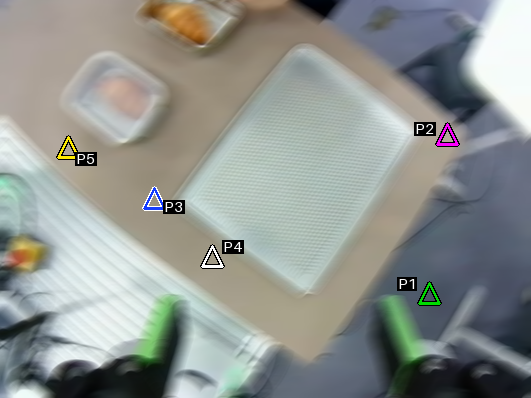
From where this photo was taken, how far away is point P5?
Estimated at 24.9 in.
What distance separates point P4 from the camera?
Its depth is about 24.7 in.
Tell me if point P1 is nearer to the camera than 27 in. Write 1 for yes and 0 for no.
0
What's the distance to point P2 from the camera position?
Close to 26.1 in.
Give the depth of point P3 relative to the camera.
That's 24.9 in.
